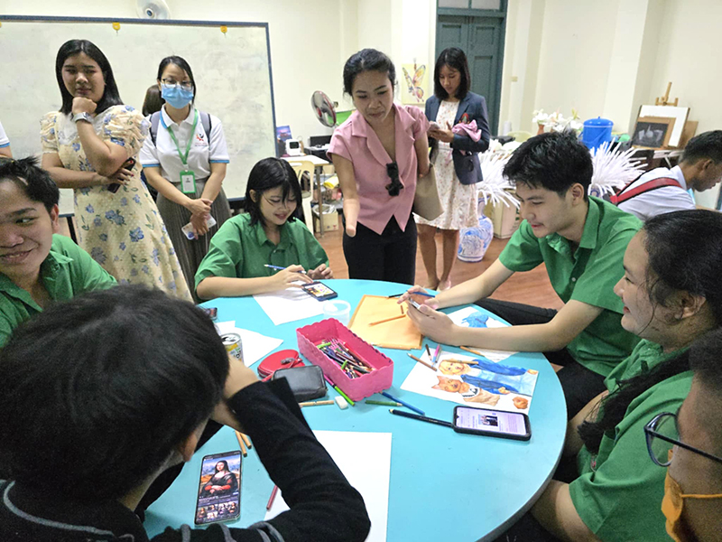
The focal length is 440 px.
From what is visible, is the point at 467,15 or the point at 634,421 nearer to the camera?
the point at 634,421

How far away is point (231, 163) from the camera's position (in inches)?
135

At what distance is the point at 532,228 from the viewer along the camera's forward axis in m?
1.46

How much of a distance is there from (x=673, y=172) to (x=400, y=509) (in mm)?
2393

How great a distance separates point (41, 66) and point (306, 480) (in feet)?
11.3

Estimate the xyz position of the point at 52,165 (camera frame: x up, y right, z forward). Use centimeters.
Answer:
(44, -128, 184)

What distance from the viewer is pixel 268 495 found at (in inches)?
30.5

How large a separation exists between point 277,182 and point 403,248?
709 mm

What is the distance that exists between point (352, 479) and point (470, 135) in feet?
7.87

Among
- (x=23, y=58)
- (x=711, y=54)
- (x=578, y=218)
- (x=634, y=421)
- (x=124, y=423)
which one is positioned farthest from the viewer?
(x=711, y=54)

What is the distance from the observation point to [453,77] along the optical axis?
2.79 metres

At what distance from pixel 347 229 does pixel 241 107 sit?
2081mm

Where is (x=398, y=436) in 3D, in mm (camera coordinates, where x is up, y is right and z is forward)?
(-339, 77, 906)

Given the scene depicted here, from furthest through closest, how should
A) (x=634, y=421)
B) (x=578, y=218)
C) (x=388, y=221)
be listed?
1. (x=388, y=221)
2. (x=578, y=218)
3. (x=634, y=421)

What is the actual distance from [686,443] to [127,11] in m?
6.17

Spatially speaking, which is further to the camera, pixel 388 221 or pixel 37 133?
pixel 37 133

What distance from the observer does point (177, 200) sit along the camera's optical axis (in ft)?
7.37

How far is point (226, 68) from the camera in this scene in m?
3.28

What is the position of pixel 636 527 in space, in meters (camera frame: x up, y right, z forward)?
(-0.42, 0.45, 0.73)

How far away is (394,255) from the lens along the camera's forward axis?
7.09ft

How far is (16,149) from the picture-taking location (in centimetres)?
298

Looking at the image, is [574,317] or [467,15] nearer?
[574,317]

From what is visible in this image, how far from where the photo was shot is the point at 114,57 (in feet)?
9.97
